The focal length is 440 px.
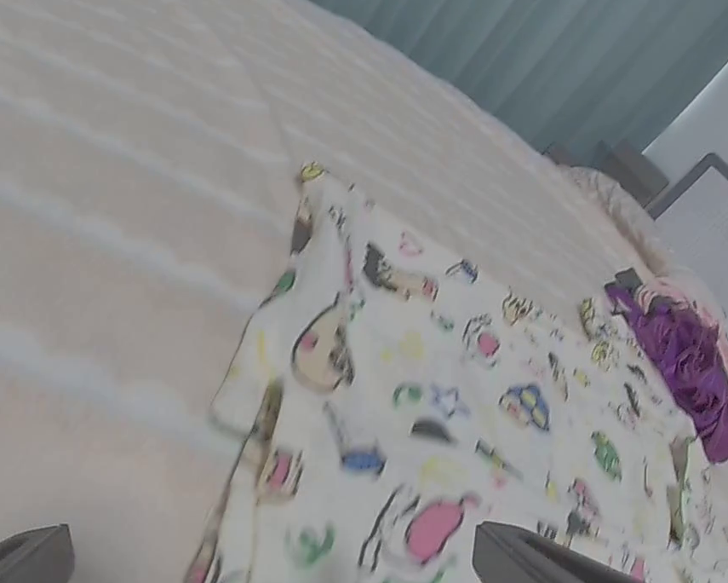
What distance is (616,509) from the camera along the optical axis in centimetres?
30.2

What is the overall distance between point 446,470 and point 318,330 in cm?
9.0

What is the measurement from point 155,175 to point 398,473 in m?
0.209

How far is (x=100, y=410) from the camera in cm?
13.3

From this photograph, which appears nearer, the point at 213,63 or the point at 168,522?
the point at 168,522

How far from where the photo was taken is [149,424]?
142mm

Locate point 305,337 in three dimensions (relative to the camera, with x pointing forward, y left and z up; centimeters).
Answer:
(20.3, 2.7, -2.1)

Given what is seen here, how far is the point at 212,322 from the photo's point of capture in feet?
0.628

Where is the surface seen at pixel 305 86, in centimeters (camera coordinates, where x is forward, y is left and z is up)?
(49.9, 6.3, 24.4)

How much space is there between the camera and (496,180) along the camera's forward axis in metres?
0.737

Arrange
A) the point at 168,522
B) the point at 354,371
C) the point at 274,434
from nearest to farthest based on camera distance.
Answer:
the point at 168,522, the point at 274,434, the point at 354,371

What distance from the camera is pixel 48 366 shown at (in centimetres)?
13.0

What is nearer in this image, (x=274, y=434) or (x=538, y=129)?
(x=274, y=434)

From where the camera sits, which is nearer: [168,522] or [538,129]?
[168,522]

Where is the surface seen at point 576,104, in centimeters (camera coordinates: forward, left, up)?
(166.3, -86.4, 73.7)

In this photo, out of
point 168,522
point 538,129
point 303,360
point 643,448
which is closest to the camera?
point 168,522

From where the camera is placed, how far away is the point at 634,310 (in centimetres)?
75.4

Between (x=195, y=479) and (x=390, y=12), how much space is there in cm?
158.6

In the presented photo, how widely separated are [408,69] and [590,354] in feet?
2.753

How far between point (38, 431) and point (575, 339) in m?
0.476

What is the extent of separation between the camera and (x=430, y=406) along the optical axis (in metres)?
0.234

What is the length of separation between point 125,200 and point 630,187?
6.528ft

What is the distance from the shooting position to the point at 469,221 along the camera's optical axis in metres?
0.505
